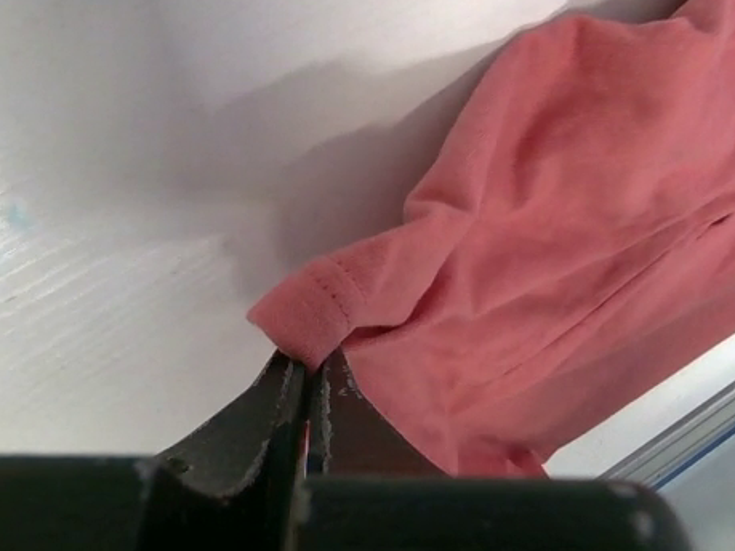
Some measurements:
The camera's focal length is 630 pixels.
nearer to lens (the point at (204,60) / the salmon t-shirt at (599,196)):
The point at (204,60).
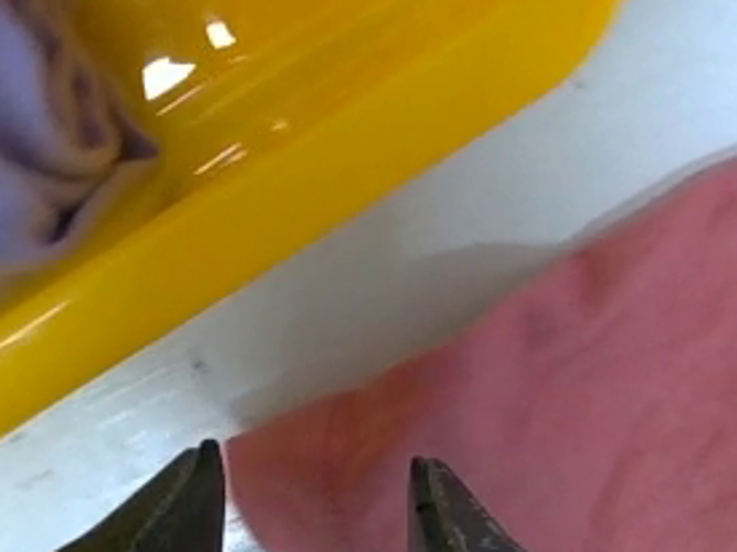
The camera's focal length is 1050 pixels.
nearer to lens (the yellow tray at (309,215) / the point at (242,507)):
The yellow tray at (309,215).
